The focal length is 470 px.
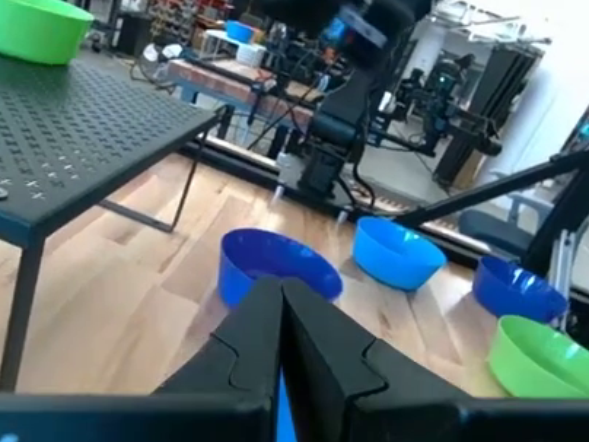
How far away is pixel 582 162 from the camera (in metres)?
0.73

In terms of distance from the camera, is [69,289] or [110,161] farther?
[69,289]

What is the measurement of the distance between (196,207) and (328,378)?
54.6 centimetres

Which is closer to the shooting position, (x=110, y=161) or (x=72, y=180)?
(x=72, y=180)

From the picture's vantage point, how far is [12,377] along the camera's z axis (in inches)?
8.40

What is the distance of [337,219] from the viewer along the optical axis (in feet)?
2.51

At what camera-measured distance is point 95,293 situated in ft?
1.21

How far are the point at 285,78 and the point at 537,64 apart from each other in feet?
10.03

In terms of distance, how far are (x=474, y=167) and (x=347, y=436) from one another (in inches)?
166.21

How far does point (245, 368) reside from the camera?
0.06 m

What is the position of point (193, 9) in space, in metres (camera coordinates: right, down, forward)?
(-0.792, -1.651, 3.610)

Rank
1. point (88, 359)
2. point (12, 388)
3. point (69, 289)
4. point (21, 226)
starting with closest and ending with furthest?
point (21, 226), point (12, 388), point (88, 359), point (69, 289)

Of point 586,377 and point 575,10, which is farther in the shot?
point 575,10

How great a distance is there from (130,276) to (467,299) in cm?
46.7

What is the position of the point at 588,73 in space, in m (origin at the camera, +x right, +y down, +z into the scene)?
(2.296, -1.160, 3.963)

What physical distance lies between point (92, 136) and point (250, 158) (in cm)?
53.1

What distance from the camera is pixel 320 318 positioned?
8.4 centimetres

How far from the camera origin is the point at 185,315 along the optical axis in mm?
391

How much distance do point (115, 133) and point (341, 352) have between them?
0.28 metres

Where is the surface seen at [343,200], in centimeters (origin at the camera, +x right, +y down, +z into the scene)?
(7.6, -3.3, 77.4)

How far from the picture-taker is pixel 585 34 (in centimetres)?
387.6

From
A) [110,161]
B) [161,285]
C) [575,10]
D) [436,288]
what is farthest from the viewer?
[575,10]

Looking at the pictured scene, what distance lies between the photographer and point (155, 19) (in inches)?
144.84
